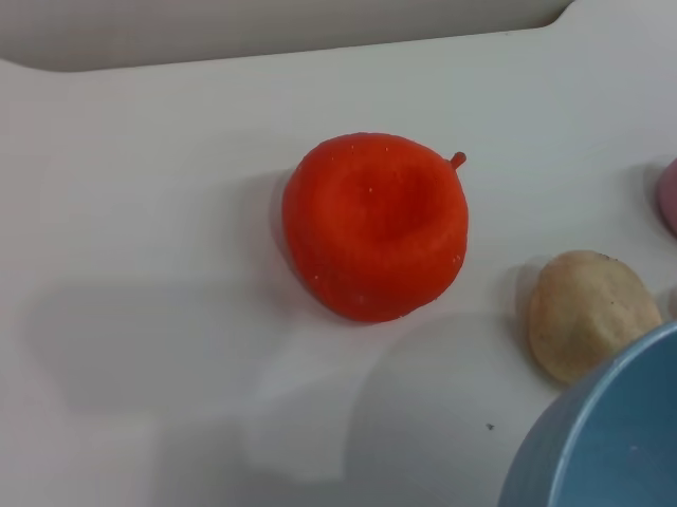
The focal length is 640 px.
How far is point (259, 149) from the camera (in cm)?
32.1
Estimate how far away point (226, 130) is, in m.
0.322
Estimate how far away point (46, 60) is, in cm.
33.0
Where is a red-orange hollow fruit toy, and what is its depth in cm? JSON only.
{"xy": [374, 208], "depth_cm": 26.5}
